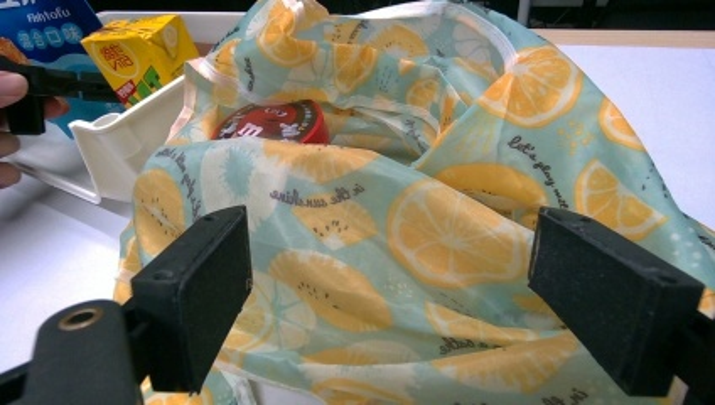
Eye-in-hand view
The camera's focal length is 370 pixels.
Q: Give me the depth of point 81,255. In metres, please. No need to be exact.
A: Close to 0.26 m.
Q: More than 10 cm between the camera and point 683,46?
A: Yes
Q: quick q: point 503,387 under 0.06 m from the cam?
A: No
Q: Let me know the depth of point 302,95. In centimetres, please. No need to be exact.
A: Approximately 21 cm.
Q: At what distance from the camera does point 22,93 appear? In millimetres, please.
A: I'd estimate 245 mm.
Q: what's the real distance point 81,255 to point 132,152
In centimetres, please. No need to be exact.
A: I'd say 9 cm.
